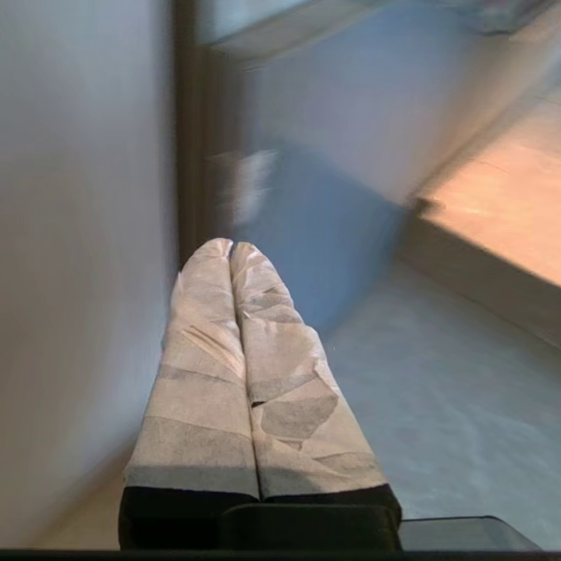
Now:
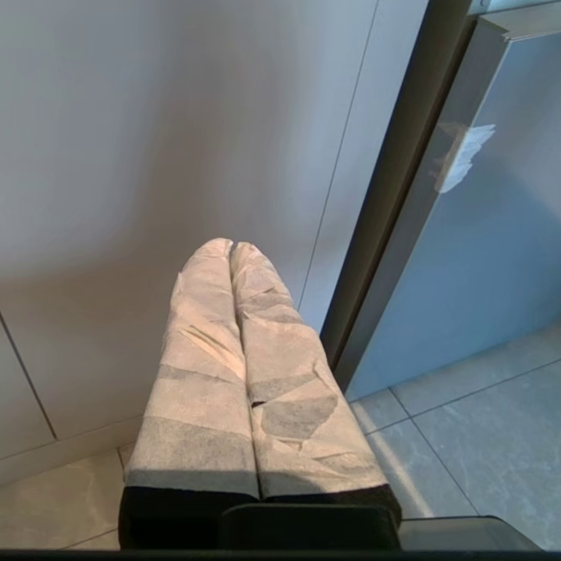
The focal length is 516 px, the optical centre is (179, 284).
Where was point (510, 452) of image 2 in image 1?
[379, 417]
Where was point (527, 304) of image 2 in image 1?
[352, 276]
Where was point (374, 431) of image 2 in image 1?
hidden
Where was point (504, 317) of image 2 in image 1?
[337, 294]
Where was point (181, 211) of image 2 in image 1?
out of view
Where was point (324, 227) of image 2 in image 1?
[136, 286]
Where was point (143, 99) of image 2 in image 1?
out of view
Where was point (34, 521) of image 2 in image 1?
out of view
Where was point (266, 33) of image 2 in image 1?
out of view
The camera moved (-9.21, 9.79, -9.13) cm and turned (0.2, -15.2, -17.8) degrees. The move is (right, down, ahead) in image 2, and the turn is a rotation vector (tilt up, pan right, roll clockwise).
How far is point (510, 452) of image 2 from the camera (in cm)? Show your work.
In image 1: (379, 417)
Lens distortion: small
Without the rotation = (379, 417) rotated by (-0.2, 15.2, 17.8) degrees = (495, 524)
Disparity in y = 524 - 452 = 72 px
Pixels from centre = 524 - 284 = 240 px
Depth = (focal length × move down - pixels from centre × move ahead) / disparity = (516 × 9.79 - 240 × (-9.13)) / 72 = (5051.64 - (-2191.2)) / 72 = 7242.84 / 72 = 100.6 cm
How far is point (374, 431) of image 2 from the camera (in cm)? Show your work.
In image 1: hidden, so can't triangulate
Depth by eye ≈ 105.6 cm
